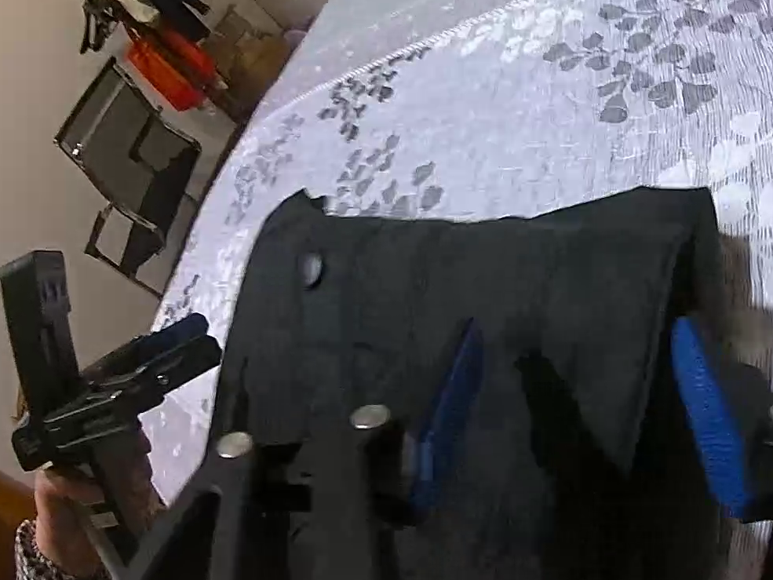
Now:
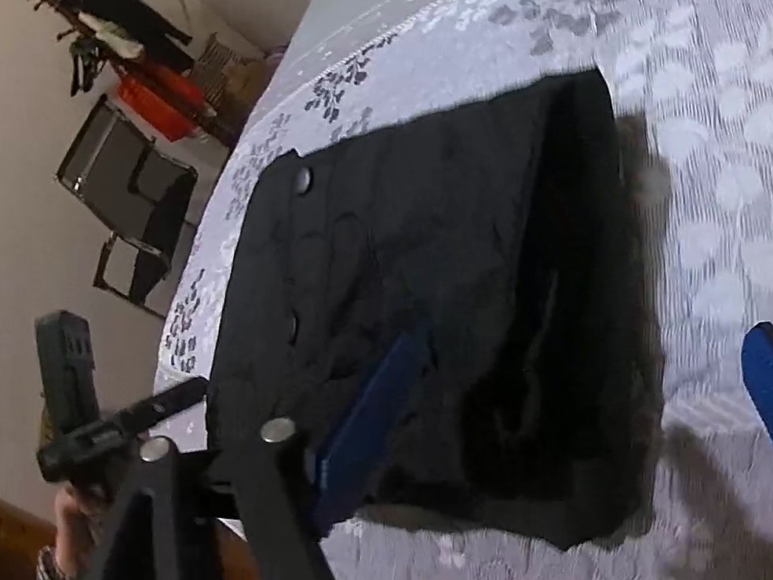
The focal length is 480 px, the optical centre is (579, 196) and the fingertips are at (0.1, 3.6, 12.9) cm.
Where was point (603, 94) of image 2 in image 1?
[712, 220]
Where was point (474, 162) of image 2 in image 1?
[559, 310]
